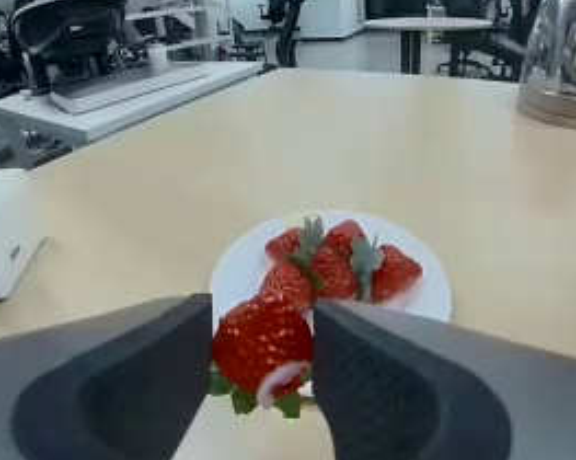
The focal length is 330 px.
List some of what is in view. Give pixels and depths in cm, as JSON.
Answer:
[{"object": "white plate", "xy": [423, 299], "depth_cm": 19.9}]

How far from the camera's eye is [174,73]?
0.728 m

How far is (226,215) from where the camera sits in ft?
0.991

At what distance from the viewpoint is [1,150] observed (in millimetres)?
2093

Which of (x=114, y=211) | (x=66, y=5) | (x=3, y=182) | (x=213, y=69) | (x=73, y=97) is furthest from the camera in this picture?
(x=213, y=69)

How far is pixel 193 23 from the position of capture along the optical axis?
3.685 m

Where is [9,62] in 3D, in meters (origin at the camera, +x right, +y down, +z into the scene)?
(-3.312, -1.780, 2.801)

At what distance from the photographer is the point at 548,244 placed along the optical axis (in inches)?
9.12

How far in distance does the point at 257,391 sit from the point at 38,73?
45.45 inches

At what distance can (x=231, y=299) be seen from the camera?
0.212 meters

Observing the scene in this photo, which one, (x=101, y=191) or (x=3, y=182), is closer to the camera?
(x=3, y=182)

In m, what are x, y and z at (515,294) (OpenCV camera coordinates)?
(0.148, 0.049, 0.202)

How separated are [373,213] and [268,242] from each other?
0.340 ft

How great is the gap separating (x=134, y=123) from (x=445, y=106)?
1.914 ft

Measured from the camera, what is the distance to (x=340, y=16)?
4.547m

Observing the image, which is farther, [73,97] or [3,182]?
[73,97]

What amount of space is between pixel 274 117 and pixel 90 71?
0.676 metres

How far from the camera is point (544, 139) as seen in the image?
368mm
